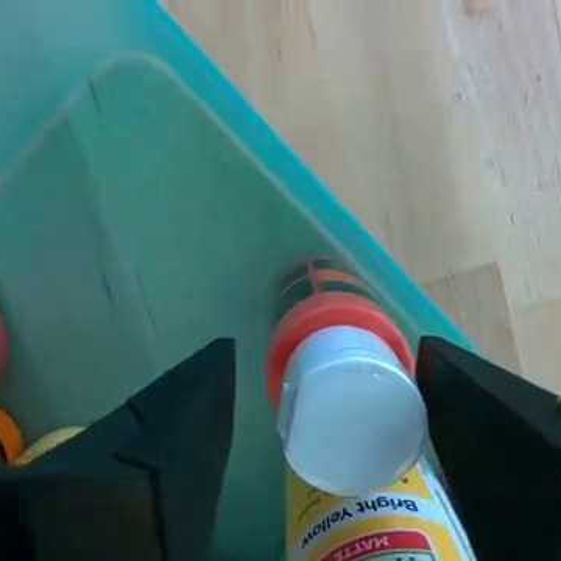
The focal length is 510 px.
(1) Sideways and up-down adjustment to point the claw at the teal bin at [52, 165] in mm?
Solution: Move 95 mm to the left and 29 mm up to align with the teal bin.
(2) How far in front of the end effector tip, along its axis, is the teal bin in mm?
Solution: Still 85 mm.
